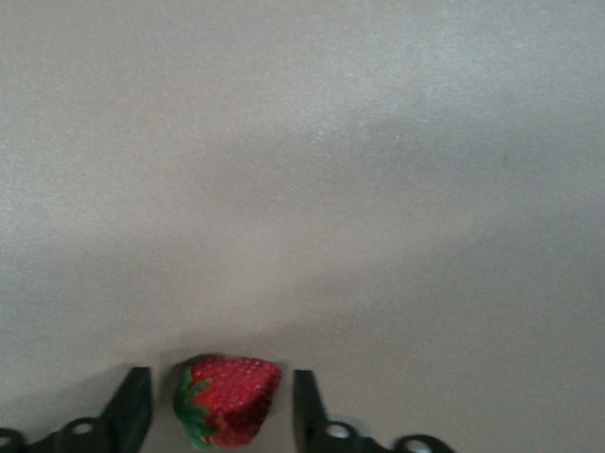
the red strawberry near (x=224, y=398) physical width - 3 cm
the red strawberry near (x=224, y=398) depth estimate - 15 cm
